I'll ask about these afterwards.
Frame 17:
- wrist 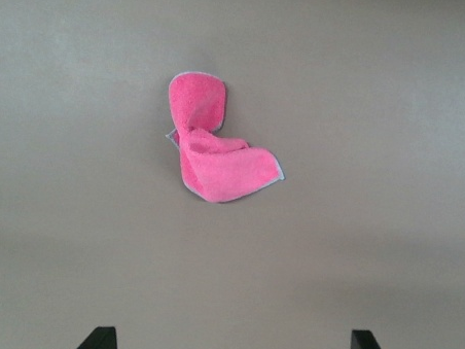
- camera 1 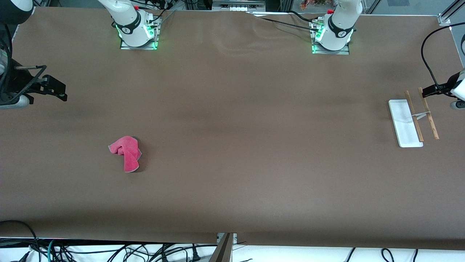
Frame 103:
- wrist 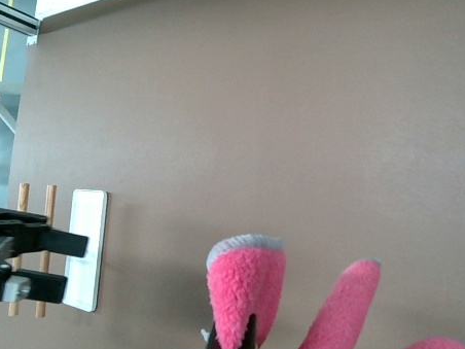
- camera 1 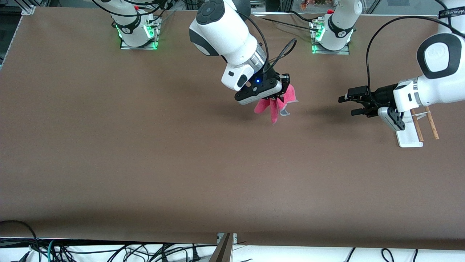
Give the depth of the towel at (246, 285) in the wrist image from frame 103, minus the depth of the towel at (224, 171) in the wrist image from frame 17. -13.5 inches
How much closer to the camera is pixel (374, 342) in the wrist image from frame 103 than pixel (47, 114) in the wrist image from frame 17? 4.7 inches
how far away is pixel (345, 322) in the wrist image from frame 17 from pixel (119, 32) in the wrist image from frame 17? approximately 20.4 inches
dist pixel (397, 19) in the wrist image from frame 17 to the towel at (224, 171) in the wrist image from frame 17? approximately 12.2 inches
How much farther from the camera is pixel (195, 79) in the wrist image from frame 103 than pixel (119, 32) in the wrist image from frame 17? 5.7 inches
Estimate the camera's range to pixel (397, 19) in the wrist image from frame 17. approximately 20.7 inches
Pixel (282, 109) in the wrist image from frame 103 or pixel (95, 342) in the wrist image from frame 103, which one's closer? pixel (282, 109) in the wrist image from frame 103
